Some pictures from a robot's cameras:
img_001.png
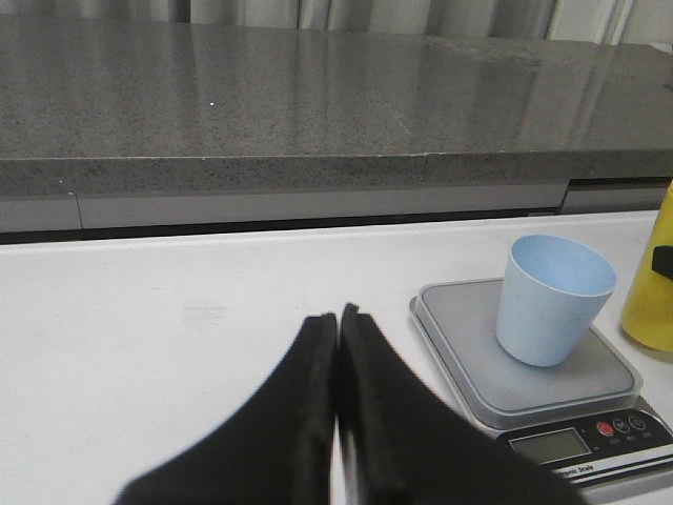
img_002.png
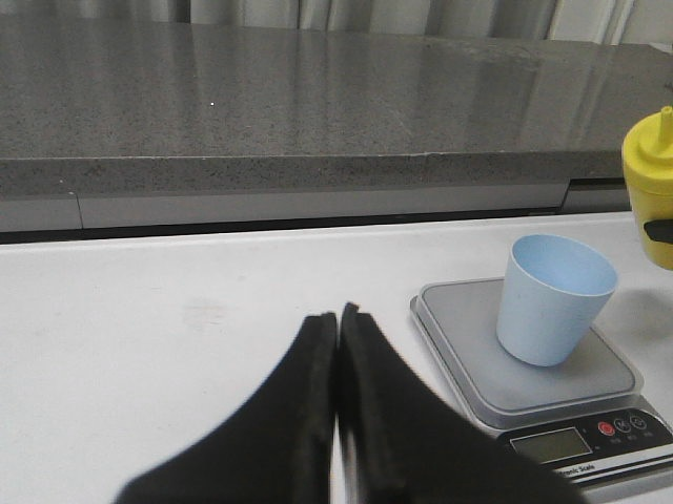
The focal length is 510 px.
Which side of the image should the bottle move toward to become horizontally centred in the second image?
Left.
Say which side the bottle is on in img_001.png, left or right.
Right.
